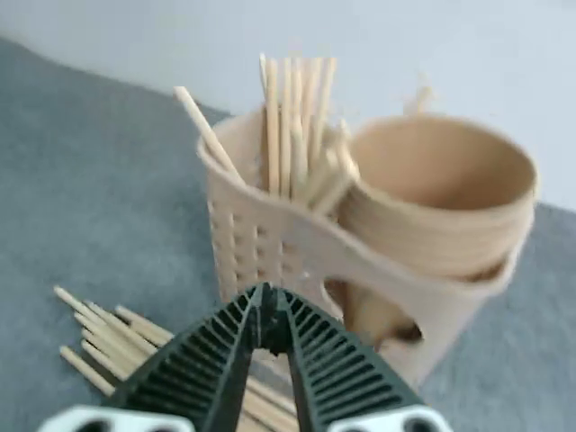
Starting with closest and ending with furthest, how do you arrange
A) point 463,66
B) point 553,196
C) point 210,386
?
point 210,386 → point 463,66 → point 553,196

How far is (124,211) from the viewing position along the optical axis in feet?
1.239

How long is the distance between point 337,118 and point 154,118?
0.225 meters

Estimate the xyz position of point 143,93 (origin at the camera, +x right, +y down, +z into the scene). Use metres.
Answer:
(-0.207, -0.165, 0.544)

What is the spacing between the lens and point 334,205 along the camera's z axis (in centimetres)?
16.1

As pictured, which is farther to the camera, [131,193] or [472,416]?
[131,193]

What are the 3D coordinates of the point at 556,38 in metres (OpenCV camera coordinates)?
(0.218, -0.151, 0.342)

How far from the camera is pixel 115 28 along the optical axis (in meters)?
0.507

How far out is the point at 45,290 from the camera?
307 millimetres

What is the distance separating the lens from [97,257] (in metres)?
0.335

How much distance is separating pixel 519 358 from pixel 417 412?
0.901 ft

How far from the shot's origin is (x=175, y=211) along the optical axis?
1.259ft

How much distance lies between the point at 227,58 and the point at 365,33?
0.167 metres

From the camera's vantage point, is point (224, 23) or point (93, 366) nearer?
point (93, 366)

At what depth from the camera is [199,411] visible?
79 millimetres

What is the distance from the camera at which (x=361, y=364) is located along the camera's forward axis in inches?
3.58

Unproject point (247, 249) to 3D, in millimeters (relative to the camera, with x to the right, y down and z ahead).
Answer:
(-26, 17, 213)

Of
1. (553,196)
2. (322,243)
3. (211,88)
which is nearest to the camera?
(322,243)

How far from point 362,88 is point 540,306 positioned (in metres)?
0.269

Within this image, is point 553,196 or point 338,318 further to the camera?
point 553,196

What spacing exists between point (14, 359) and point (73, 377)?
43 mm

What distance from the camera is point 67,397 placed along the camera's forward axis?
0.828 ft

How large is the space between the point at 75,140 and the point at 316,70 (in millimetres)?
347
